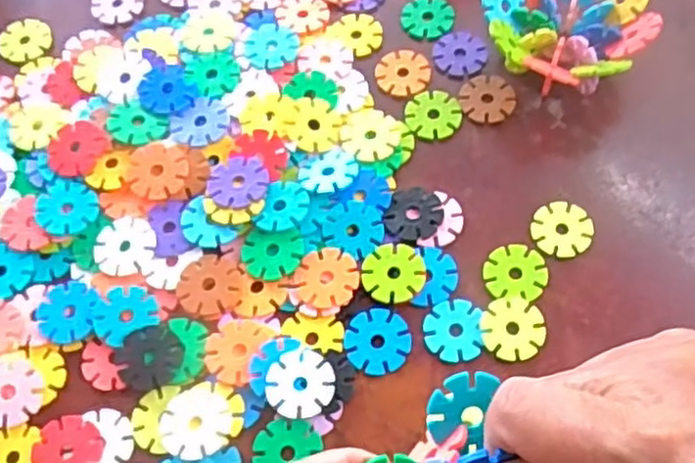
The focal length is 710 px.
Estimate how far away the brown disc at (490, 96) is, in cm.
40.9
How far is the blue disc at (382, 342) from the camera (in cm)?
34.5
